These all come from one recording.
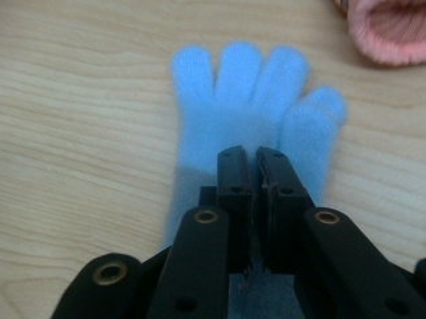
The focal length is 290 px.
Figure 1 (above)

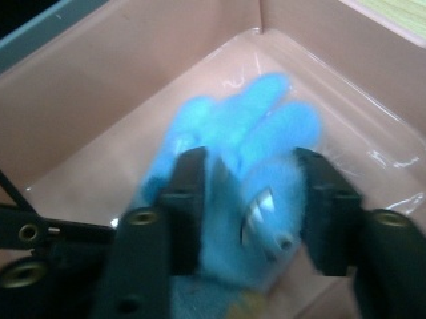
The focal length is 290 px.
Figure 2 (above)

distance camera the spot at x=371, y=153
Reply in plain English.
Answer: The distance from the camera to the spot at x=371, y=153 is 6.7 inches.
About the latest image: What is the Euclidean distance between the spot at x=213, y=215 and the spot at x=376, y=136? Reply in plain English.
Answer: From the spot at x=213, y=215 to the spot at x=376, y=136 it is 4.9 inches.
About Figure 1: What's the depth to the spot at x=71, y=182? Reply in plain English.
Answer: The camera is separated from the spot at x=71, y=182 by 5.4 inches.
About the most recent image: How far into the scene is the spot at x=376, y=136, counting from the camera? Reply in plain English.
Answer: Measured from the camera, the spot at x=376, y=136 is 6.8 inches away.
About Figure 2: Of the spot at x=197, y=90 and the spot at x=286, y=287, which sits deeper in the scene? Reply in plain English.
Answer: Depth comparison of the spot at x=197, y=90 and the spot at x=286, y=287: the farther is the spot at x=197, y=90.
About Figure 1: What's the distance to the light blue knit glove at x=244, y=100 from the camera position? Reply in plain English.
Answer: From the lens, the light blue knit glove at x=244, y=100 is about 4.1 inches away.
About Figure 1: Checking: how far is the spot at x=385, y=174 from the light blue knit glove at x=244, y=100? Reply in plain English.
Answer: The estimated distance from the light blue knit glove at x=244, y=100 to the spot at x=385, y=174 is 2.8 inches.
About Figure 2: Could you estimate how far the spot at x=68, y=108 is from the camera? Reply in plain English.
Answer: The spot at x=68, y=108 appears at a camera distance of 7.5 inches.
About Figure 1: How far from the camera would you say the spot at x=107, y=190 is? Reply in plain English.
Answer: In camera coordinates, the spot at x=107, y=190 has a depth of 5.2 inches.
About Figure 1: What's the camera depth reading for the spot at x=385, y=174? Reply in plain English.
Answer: The photo places the spot at x=385, y=174 at a depth of 4.8 inches.
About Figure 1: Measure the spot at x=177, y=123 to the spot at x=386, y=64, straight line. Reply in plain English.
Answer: A string stretched from the spot at x=177, y=123 to the spot at x=386, y=64 would measure 4.4 inches.
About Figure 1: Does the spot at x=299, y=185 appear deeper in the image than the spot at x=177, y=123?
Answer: no
